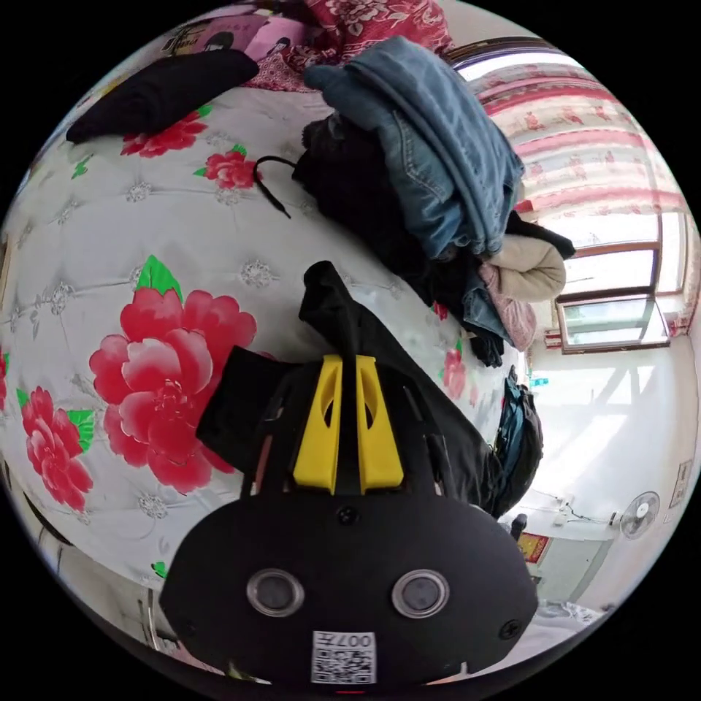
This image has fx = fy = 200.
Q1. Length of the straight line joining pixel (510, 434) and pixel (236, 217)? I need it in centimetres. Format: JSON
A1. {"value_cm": 106.3}

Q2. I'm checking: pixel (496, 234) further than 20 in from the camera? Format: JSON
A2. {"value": false}

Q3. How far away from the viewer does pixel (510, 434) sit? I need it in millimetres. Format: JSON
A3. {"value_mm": 680}

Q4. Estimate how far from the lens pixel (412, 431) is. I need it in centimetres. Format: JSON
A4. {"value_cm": 7.5}

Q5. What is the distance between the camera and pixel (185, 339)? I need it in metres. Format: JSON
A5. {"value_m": 0.137}

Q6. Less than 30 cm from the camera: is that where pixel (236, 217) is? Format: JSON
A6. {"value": true}

